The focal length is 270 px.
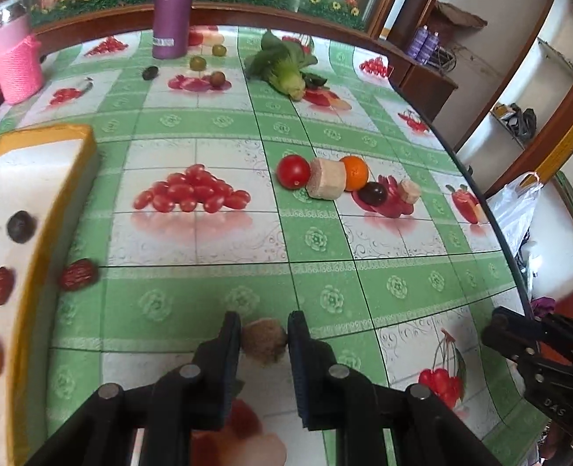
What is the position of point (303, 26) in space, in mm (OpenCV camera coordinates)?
(102, -937, 958)

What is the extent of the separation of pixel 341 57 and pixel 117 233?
1.821 ft

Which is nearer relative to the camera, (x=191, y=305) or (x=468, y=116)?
(x=191, y=305)

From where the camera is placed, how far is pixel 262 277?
18.9 cm

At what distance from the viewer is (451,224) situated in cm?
30.0

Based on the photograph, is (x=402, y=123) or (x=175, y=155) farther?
(x=402, y=123)

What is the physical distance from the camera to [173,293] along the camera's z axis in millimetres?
163

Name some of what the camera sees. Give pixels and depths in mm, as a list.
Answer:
- tomato (293, 171): 225 mm
- yellow-rimmed tray (47, 228): 114 mm
- brownish chunk (265, 340): 108 mm

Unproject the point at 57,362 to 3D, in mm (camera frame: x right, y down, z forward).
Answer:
(-143, 80, 109)

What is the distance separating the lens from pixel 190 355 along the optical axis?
14.5 cm

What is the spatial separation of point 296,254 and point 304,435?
132mm

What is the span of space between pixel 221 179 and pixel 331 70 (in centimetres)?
40.1

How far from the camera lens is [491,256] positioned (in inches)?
11.72

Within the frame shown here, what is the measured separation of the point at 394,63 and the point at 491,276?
4.242ft

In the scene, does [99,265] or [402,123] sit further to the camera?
[402,123]

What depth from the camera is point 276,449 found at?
0.125 meters

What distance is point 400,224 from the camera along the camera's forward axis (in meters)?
0.265

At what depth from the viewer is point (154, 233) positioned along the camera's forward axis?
0.596ft
